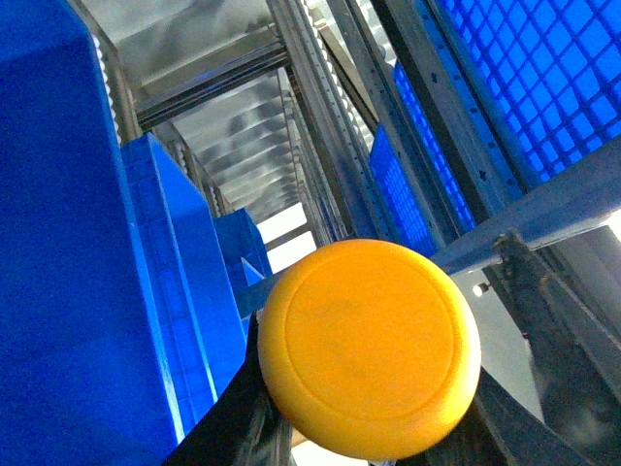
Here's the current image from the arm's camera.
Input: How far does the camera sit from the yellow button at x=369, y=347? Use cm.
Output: 6.4 cm
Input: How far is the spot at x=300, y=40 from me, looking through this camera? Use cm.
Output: 96.2 cm
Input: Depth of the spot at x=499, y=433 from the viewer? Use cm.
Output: 6.1 cm
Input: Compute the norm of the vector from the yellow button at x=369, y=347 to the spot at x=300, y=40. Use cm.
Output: 103.3 cm
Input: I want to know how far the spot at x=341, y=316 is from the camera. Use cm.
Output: 6.6 cm
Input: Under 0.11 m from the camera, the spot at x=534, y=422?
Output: yes
